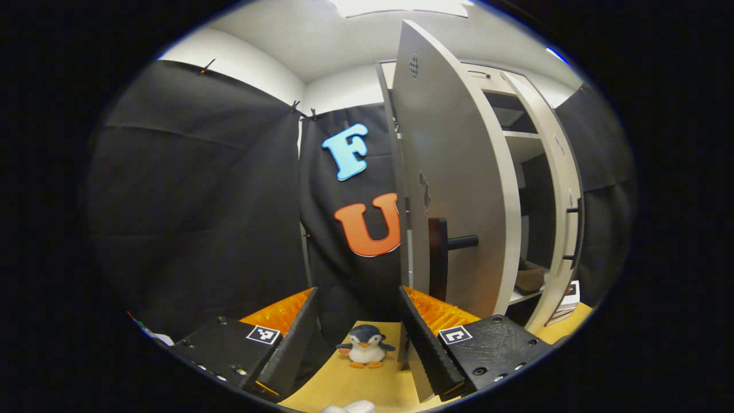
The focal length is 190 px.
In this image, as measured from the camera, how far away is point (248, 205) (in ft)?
2.126

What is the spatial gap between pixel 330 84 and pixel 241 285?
1.965m

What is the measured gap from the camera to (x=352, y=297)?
959 mm

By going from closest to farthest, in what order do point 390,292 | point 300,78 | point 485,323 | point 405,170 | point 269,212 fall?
point 485,323 < point 405,170 < point 269,212 < point 390,292 < point 300,78

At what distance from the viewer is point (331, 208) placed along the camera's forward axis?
0.964 m

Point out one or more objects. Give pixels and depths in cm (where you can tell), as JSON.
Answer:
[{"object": "dark handle", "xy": [439, 258]}, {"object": "toy penguin", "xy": [366, 347], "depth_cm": 43.9}]

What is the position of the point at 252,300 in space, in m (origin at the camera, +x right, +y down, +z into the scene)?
(-0.488, 0.441, 0.587)

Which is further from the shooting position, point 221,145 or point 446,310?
point 221,145

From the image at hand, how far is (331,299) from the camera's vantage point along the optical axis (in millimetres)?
978

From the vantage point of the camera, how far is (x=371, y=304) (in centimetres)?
93.0

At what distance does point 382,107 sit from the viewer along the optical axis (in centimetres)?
94.1

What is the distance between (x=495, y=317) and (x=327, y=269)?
1.029m

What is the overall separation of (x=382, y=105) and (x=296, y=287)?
1.266 meters

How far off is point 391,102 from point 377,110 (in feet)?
2.344

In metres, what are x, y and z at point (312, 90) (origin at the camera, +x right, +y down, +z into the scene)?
(-0.542, -1.368, 1.439)

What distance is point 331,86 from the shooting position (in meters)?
1.392

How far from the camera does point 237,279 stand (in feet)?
1.813

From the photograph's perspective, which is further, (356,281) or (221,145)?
(356,281)
